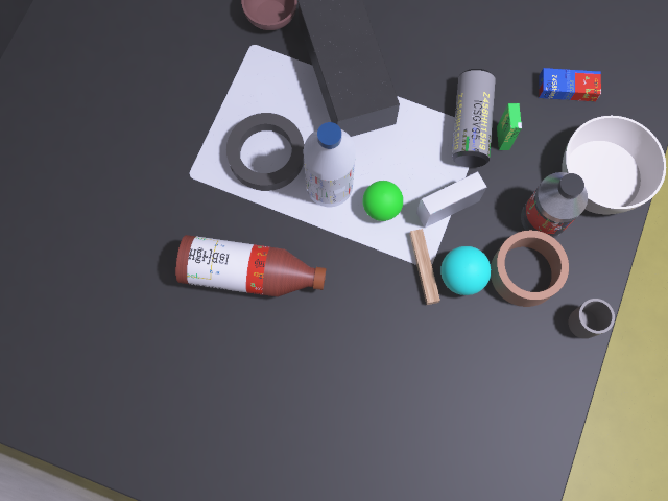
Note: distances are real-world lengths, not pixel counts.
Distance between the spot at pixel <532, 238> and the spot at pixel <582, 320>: 12.8 centimeters
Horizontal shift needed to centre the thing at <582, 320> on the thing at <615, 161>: 21.8 centimeters
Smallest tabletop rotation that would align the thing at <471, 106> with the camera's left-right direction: 83°
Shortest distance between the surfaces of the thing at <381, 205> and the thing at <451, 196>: 2.1 centimeters
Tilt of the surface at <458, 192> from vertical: 89°
